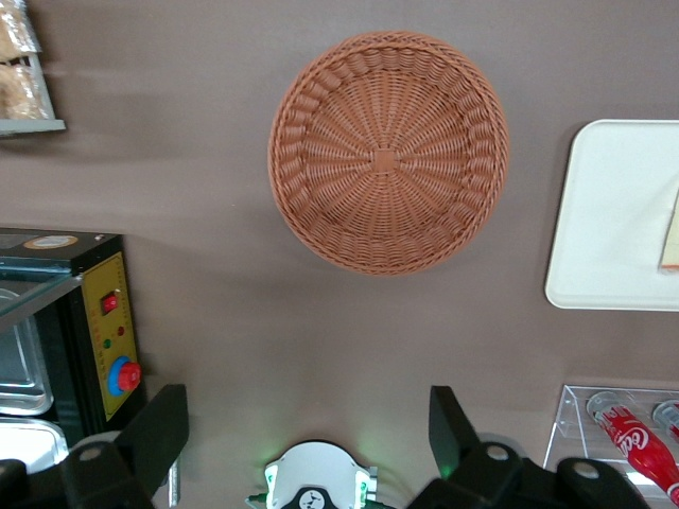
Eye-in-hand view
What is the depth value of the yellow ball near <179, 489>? This photo doesn't show any yellow ball.
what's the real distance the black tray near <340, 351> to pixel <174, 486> I'd need a view that shows the black tray, and this one doesn't.
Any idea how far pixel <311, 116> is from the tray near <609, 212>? 42.7 centimetres
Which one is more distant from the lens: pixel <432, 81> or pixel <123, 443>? pixel <432, 81>
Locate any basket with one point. <388, 152>
